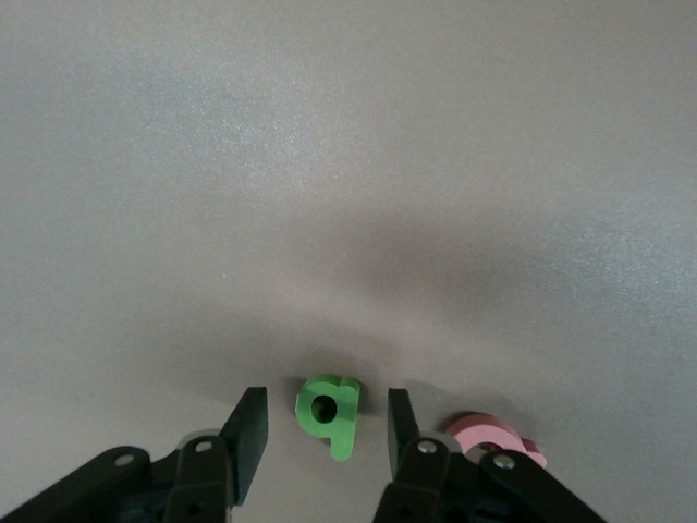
the green letter seen at (329, 415) depth from viewpoint = 0.171 m
camera-to-surface at (273, 376) distance = 0.172 m
3D dist the green letter seen at (329, 415) to the surface at (273, 376) = 0.028 m
the pink letter seen at (487, 437) depth (from camera) = 0.160 m
the surface at (320, 49) → the pink letter seen at (487, 437) length = 0.156 m
